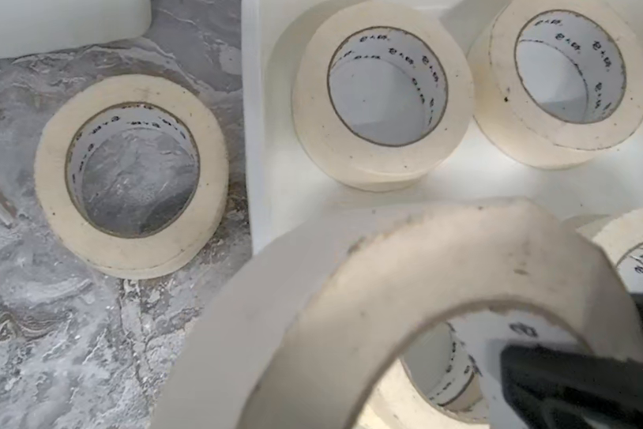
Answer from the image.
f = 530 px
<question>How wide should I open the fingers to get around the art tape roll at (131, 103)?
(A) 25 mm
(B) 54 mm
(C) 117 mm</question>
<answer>C</answer>
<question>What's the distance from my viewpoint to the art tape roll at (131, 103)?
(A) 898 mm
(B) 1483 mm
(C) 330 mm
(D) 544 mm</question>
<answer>C</answer>
